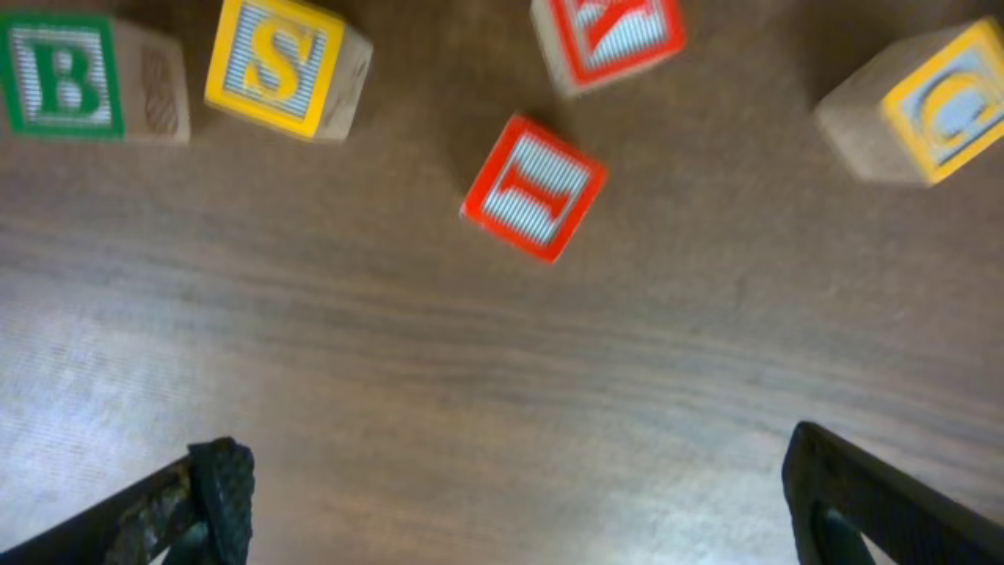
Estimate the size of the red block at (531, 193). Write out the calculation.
Real size ≈ 3.0 cm
Edges: (505, 239), (563, 142)
Size in pixels = sqrt((563 - 505)^2 + (239 - 142)^2) = 113 px
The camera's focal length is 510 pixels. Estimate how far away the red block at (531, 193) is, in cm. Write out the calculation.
Depth = focal length * real size / size in pixels = 510 * 3.0 / 113 = 13.5 cm
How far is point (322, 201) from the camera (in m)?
0.170
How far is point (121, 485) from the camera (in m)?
0.197
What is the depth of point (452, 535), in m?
0.203
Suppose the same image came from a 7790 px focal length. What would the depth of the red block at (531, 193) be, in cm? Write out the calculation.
Depth = focal length * real size / size in pixels = 7790 * 3.0 / 113 = 206.8 cm
